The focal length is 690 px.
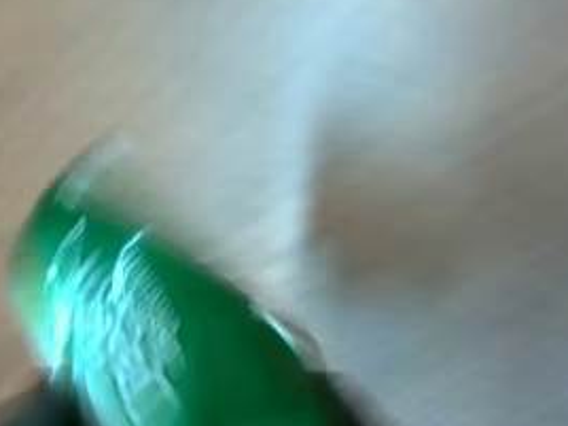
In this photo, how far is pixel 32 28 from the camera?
275mm

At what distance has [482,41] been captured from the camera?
9.75 inches

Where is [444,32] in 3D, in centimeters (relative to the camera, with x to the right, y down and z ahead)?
(5.6, -6.4, 24.9)

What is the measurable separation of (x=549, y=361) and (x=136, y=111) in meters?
0.18

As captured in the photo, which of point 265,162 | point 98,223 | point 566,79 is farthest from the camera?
point 265,162

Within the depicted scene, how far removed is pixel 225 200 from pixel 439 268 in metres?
0.08

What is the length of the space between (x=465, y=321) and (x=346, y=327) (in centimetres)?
4.3

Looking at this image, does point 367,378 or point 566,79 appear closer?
point 566,79

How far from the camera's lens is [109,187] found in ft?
0.92

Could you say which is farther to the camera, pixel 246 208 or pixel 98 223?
pixel 246 208

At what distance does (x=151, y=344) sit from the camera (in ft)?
0.28

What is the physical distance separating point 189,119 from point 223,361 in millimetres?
195

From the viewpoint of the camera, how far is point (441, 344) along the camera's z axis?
0.27 m

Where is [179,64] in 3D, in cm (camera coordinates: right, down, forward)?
(-4.2, -5.9, 26.7)

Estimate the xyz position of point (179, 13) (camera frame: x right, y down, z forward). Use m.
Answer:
(-0.041, -0.079, 0.264)

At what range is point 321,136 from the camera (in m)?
0.26

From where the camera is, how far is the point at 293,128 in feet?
0.86

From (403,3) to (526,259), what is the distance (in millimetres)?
100

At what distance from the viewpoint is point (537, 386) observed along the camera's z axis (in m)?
0.26

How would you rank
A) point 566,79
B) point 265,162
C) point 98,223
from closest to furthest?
1. point 98,223
2. point 566,79
3. point 265,162

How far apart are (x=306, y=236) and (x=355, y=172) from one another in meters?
0.03

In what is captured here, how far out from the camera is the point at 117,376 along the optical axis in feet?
0.28
